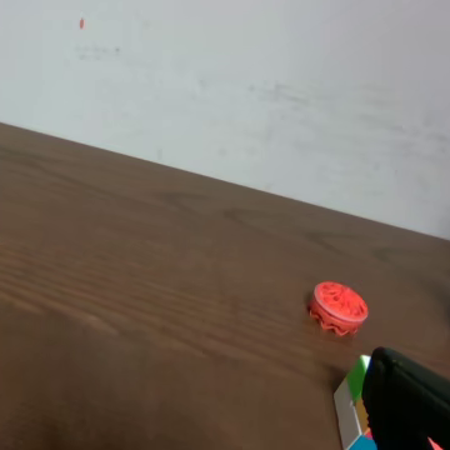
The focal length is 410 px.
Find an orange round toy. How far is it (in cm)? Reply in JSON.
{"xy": [339, 308], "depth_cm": 37.5}
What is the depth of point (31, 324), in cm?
31.3
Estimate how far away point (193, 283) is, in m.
0.396
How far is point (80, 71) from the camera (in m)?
0.558
